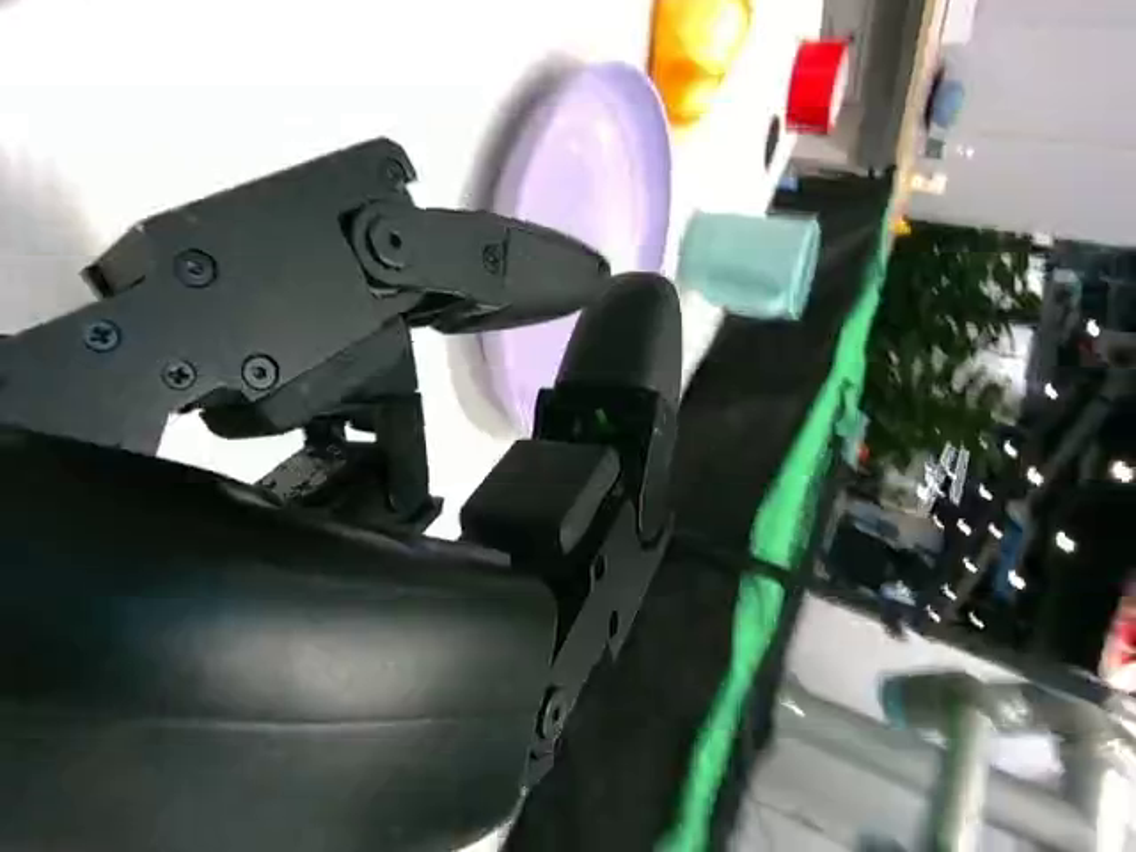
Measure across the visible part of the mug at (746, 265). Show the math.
Physical span ≈ 7.9 cm
Endpoints: (744, 316), (749, 217)
Span in pixels = √((749 − 744)² + (316 − 217)²) = 99 px
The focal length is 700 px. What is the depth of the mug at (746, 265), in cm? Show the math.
Distance from the camera = focal length × physical span / span in pixels = 700 × 7.9 / 99 = 55.9 cm
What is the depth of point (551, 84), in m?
0.323
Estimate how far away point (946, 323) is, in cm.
381.7
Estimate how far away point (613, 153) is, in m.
0.389
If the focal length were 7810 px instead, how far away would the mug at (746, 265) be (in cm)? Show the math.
Distance from the camera = focal length × physical span / span in pixels = 7810 × 7.9 / 99 = 623.2 cm
